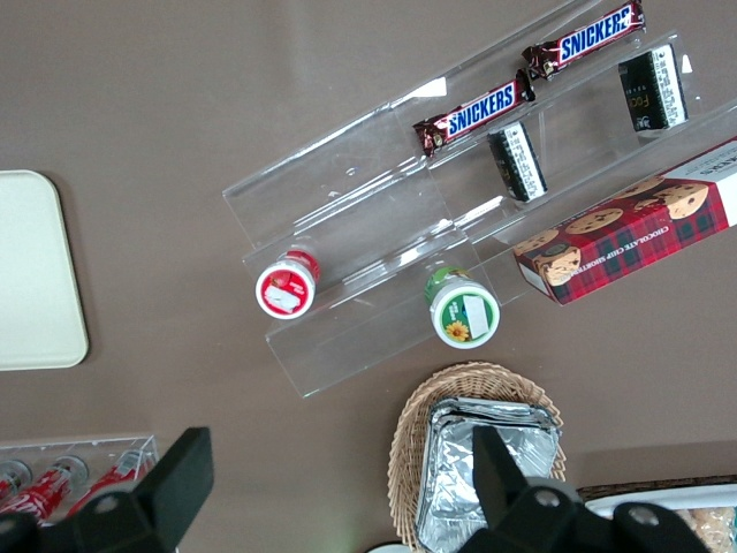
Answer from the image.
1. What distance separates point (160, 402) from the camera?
621 millimeters
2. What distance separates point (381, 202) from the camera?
559 millimeters
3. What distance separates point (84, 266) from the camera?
575 millimeters
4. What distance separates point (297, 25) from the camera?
518 millimeters
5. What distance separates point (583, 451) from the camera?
653 millimeters
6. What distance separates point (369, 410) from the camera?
627 millimeters
